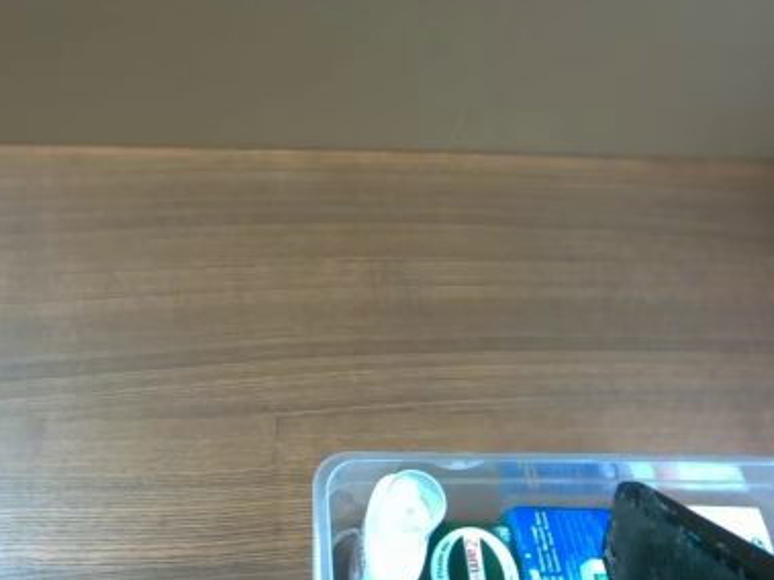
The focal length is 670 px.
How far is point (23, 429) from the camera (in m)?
0.462
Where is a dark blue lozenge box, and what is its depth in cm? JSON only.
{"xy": [558, 534], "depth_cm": 41.7}
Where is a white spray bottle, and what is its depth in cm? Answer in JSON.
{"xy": [407, 501], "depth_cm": 32.8}
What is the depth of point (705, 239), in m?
0.631
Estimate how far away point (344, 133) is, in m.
0.640
